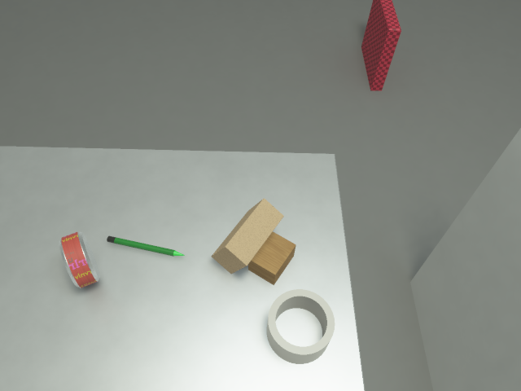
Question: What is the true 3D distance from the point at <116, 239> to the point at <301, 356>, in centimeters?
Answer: 36.7

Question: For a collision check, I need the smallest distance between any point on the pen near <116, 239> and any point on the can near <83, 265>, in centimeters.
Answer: 3.1

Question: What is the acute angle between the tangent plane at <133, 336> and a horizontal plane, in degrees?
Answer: 0

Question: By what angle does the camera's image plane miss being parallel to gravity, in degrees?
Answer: 54

